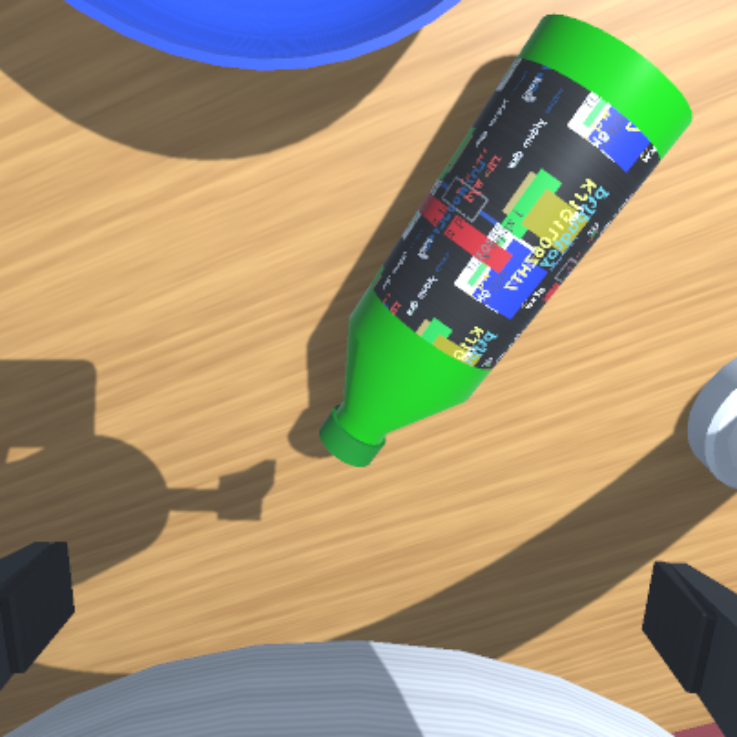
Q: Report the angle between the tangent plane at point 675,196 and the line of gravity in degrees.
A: 90 degrees
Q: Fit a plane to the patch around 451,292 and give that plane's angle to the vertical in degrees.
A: 68 degrees
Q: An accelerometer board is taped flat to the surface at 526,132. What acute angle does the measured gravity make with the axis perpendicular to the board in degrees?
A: 42 degrees
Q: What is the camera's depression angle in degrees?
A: 63 degrees
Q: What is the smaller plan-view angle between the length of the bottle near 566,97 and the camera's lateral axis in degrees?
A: 58 degrees
